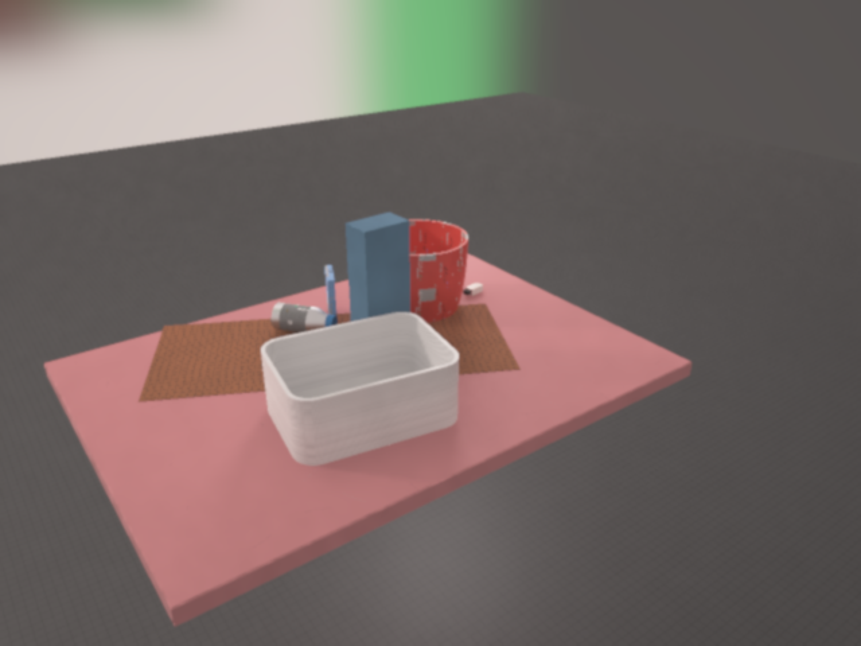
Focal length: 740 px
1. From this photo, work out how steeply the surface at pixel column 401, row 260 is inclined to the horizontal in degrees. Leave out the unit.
90
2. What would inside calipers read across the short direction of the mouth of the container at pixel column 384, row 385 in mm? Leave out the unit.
175
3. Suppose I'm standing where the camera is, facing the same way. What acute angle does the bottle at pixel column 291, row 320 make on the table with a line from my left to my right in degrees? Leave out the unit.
16
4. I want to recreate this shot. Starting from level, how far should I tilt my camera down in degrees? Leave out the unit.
27
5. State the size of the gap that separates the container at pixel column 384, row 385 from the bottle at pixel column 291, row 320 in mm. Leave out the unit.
143
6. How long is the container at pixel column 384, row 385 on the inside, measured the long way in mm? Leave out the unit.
242
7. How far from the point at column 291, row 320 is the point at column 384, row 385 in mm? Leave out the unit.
379
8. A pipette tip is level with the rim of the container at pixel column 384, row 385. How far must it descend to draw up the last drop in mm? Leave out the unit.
98
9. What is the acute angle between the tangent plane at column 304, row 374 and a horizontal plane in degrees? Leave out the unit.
90
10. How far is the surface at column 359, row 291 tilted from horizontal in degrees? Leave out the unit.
90
